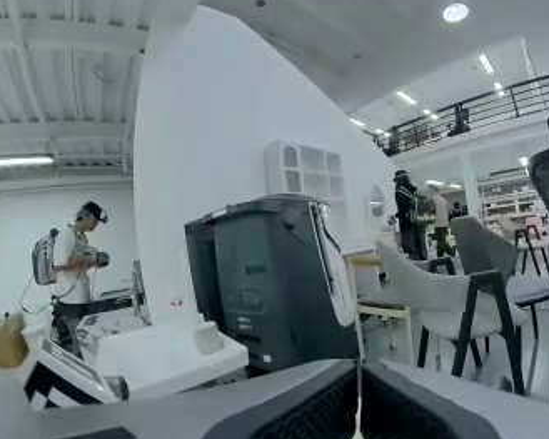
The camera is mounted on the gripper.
Of the two, the grey machine @ (261, 277) and the point at (236, 179), the farther is the point at (236, 179).
The real-world distance between the point at (264, 87) and the grey machine @ (261, 277) is approximately 2.67 meters.
The point at (142, 136) lies at roughly 1.45 meters from the camera.
Depth comparison of the point at (433, 10) and the point at (264, 87): the farther is the point at (433, 10).
Of the two, the point at (256, 137) and the point at (279, 27), the farther is the point at (279, 27).
Seen from the camera, the point at (226, 22) lies at a depth of 2.99 meters.
